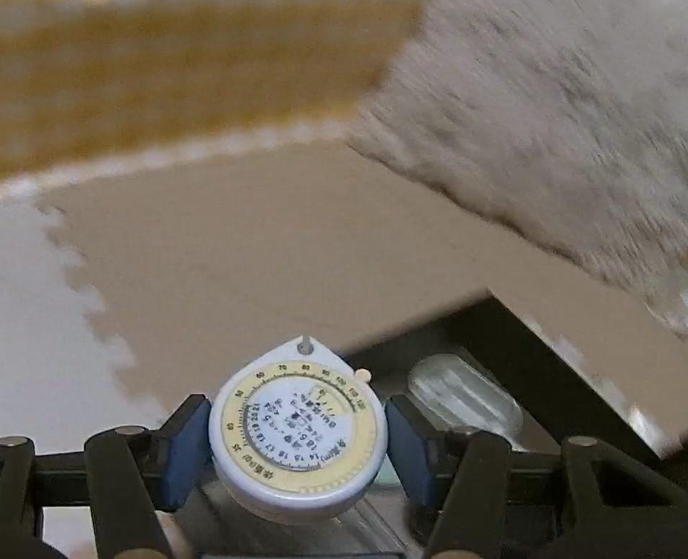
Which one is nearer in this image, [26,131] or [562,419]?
[562,419]

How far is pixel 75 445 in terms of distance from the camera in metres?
0.24

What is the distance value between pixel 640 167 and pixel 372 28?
11.21 inches

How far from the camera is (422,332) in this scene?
11.05 inches

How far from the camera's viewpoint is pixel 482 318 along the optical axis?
1.014 ft

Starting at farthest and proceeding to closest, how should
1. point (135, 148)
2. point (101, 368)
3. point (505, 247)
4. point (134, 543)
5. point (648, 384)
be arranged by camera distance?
point (505, 247) → point (135, 148) → point (648, 384) → point (101, 368) → point (134, 543)

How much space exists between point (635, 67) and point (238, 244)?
1.247 ft

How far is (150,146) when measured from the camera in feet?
1.43

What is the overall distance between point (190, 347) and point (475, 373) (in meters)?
0.17

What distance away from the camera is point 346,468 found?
0.407 ft

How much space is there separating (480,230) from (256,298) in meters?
0.25

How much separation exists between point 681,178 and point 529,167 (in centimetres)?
15.8

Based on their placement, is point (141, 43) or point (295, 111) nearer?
point (141, 43)

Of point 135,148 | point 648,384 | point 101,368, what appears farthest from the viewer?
point 135,148

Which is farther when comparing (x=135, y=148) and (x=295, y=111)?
(x=295, y=111)

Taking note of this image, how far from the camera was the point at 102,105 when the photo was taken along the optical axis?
369mm

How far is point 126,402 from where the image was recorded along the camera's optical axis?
267 mm

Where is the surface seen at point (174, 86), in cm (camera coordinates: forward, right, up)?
(39.9, -13.5, 15.7)

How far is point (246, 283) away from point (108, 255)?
10.0 cm

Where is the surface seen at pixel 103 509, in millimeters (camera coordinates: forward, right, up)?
(70, -36, -35)

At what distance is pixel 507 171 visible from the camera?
0.47m

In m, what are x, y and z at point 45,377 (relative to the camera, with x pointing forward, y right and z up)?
(0.263, -0.165, -0.055)

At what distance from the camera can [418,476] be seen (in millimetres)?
105
